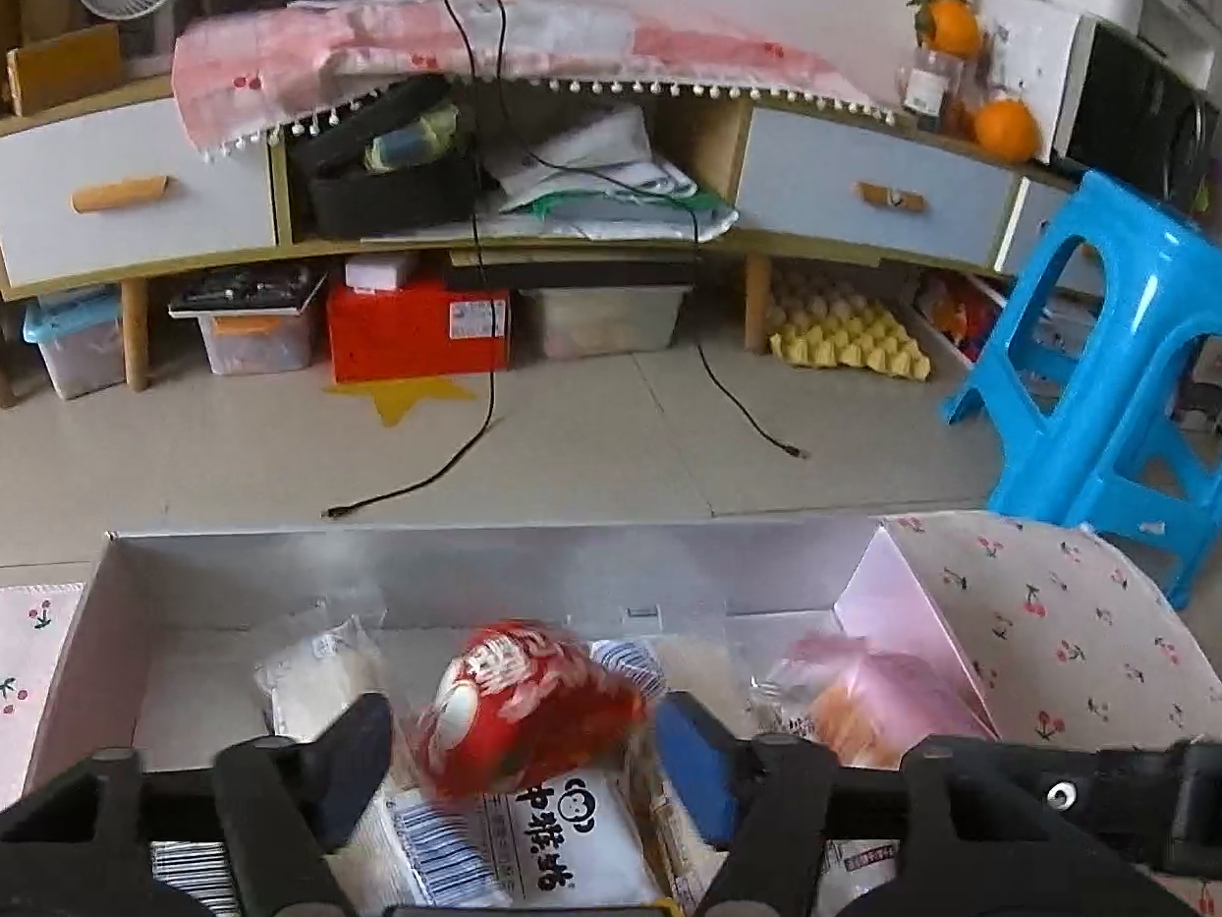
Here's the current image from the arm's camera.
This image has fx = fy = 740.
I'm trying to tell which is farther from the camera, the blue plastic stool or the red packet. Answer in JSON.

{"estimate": "blue plastic stool"}

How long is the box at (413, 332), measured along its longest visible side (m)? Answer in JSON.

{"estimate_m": 0.219}

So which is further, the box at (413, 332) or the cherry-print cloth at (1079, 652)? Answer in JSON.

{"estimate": "box"}

